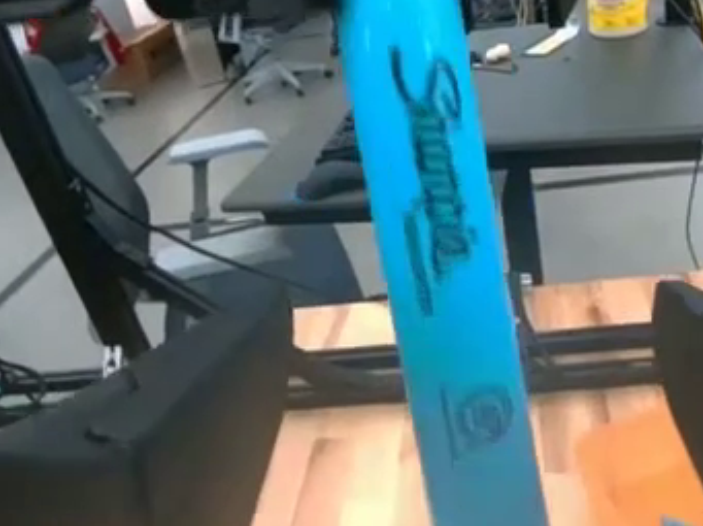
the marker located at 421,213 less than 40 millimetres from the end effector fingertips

yes

